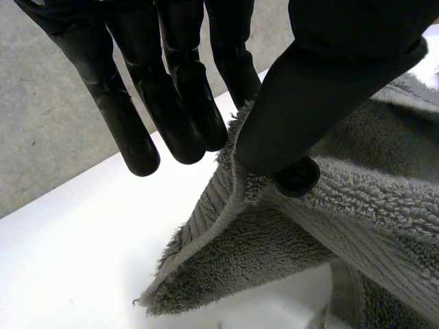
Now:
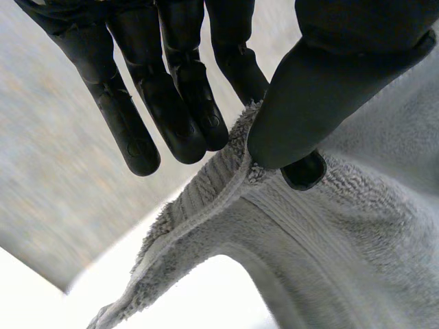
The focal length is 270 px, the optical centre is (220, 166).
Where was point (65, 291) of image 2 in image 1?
out of view
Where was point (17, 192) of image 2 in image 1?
out of view
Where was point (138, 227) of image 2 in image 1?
[8, 217]
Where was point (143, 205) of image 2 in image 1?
[21, 188]
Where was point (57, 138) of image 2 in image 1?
out of view
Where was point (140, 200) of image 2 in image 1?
[16, 180]
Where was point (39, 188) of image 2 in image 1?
out of view
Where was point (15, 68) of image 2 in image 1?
out of view
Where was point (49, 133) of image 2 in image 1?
out of view
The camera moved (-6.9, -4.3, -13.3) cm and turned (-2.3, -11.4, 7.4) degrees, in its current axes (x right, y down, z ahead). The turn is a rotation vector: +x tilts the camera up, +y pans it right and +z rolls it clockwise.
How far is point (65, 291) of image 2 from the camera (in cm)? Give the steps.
In image 1: out of view, so can't triangulate
Depth by eye ~ 67.6 cm
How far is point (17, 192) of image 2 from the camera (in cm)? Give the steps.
In image 1: out of view, so can't triangulate
Depth by eye ~ 60.9 cm
